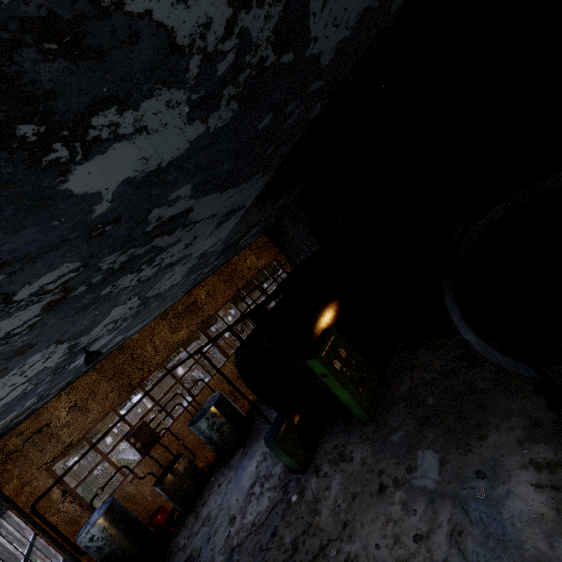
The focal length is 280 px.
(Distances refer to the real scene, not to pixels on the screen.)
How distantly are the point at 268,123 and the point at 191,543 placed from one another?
12606 mm

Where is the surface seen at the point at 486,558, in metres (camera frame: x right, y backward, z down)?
(2.90, -3.97, 3.91)

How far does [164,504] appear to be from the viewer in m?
11.6

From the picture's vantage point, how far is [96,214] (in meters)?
3.29

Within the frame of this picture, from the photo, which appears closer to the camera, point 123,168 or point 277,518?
point 123,168

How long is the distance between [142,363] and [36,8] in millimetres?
14036

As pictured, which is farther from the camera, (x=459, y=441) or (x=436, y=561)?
(x=459, y=441)

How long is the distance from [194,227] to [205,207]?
2.66 ft

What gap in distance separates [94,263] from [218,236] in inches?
214

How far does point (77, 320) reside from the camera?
580cm

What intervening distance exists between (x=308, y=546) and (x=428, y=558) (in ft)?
9.19

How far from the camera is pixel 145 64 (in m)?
2.18

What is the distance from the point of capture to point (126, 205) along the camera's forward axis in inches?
142

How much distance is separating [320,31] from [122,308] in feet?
24.7

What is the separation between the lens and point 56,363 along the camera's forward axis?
721 cm

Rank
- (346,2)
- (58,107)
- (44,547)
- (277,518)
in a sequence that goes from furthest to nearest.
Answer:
(44,547)
(277,518)
(346,2)
(58,107)

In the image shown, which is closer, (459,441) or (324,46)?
(324,46)

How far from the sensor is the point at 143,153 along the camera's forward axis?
3.03 m

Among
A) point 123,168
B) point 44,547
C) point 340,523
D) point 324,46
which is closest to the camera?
point 123,168

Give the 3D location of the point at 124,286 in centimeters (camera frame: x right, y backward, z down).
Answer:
(-350, -627, 13)

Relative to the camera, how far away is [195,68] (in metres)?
2.59

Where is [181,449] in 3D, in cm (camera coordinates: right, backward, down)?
(-451, -1270, 760)

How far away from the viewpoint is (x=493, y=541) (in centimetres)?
405
